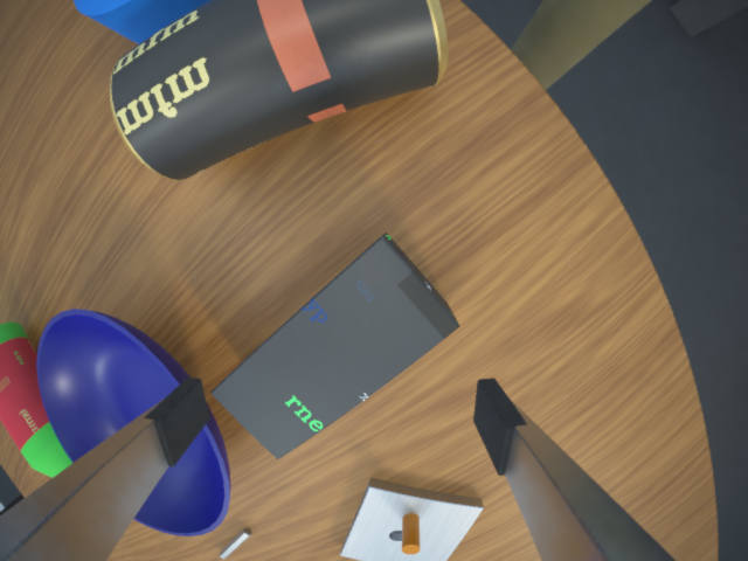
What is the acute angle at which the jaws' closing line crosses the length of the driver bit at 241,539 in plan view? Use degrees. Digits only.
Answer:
53
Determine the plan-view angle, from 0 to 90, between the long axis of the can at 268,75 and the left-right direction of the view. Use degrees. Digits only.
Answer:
17
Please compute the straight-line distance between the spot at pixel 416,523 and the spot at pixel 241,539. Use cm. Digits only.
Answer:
13.5
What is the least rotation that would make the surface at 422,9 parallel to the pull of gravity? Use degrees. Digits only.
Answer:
57
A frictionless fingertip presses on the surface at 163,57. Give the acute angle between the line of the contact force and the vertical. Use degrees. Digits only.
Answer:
1
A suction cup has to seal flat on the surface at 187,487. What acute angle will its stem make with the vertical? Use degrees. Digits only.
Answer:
42
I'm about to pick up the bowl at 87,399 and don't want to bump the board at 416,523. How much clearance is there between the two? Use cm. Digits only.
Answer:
7.5
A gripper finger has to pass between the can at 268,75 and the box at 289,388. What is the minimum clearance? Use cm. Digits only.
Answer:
5.0
